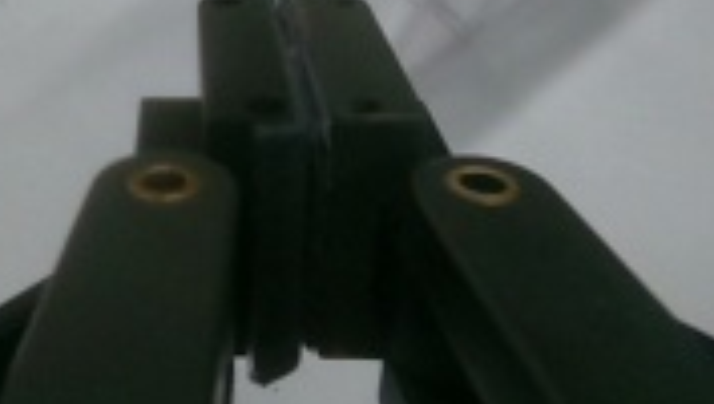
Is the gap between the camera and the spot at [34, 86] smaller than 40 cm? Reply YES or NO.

YES

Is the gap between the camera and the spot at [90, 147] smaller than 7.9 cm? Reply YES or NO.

NO

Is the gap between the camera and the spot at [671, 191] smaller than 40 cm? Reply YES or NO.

YES

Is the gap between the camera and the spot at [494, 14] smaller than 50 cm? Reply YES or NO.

YES

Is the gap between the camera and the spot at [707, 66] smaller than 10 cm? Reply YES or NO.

NO

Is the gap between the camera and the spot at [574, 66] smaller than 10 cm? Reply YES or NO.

NO

